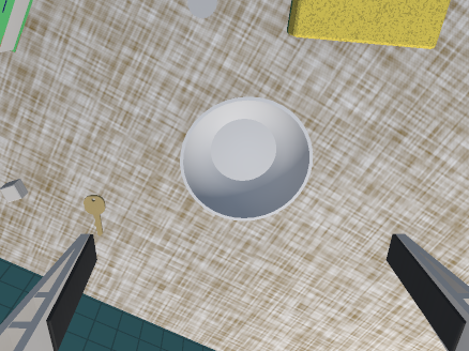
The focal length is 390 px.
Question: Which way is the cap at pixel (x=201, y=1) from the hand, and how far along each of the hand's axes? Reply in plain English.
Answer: The arm brings its fingertips to the cap at pixel (x=201, y=1) by translating the gripper 0.016 m left, 0.069 m up and 0.232 m forward.

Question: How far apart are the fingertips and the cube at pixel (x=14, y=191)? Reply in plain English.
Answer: The cube at pixel (x=14, y=191) is located 0.336 m from the end effector's fingertips.

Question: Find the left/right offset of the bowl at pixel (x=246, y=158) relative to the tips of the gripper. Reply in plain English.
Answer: With respect to the gripper tips, the lateral displacement of the bowl at pixel (x=246, y=158) is 0.028 m right.

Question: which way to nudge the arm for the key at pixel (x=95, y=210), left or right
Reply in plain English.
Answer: The key at pixel (x=95, y=210) lies to the gripper's left.

